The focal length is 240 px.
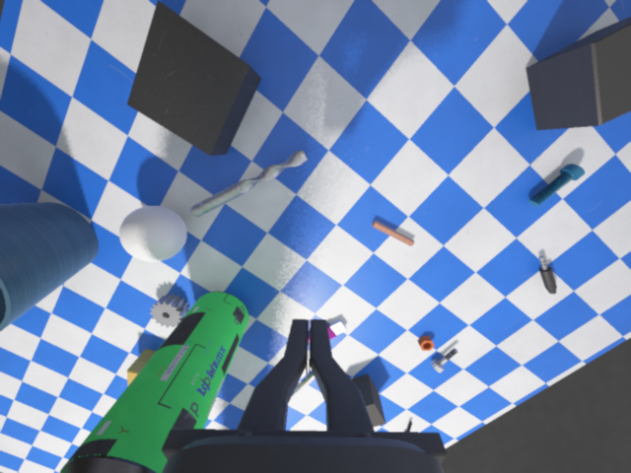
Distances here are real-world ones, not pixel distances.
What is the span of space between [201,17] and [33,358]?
0.385m

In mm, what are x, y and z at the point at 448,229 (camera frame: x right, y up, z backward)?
(111, 6, -197)

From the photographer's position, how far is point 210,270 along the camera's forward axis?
0.712 ft

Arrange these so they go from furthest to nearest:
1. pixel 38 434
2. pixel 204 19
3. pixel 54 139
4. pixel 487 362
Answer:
pixel 38 434 → pixel 487 362 → pixel 54 139 → pixel 204 19

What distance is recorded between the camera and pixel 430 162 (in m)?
0.178

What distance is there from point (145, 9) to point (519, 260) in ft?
1.097

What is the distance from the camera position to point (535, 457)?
50.91 inches

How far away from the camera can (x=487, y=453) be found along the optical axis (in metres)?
1.292

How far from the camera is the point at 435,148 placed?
17.5 centimetres

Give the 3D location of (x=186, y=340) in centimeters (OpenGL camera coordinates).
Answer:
(-9.0, -7.3, -16.5)

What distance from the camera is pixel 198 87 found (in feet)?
0.459

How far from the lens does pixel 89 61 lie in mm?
161

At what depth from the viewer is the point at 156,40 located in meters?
0.132

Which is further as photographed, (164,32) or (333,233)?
(333,233)

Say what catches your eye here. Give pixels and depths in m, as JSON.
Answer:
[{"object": "block", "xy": [191, 84], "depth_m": 0.139}, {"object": "gear", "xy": [170, 309], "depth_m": 0.217}, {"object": "nut", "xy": [428, 343], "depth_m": 0.239}, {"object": "ball", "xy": [153, 234], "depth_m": 0.164}, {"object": "can", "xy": [167, 391], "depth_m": 0.132}]

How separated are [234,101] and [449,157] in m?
0.155

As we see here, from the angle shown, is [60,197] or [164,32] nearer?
[164,32]

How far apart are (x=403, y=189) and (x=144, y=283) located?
24.9 cm
